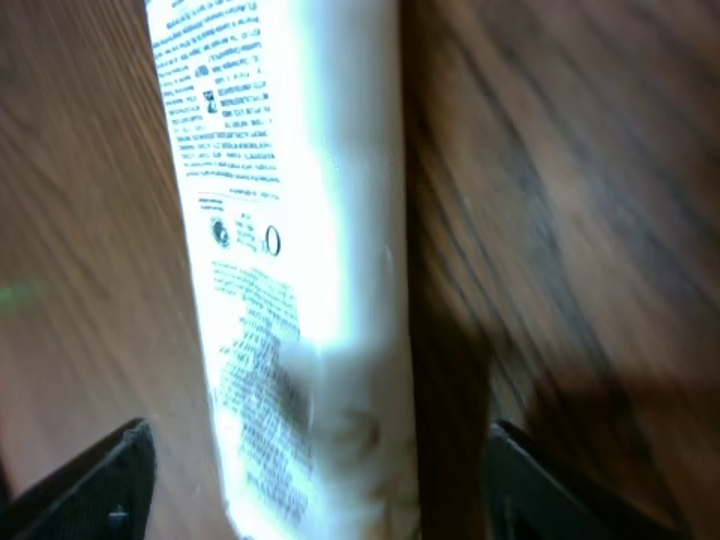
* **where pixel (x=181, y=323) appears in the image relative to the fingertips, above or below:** above
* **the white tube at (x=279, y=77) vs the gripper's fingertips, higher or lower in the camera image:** higher
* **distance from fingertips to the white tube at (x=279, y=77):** 6.8 cm
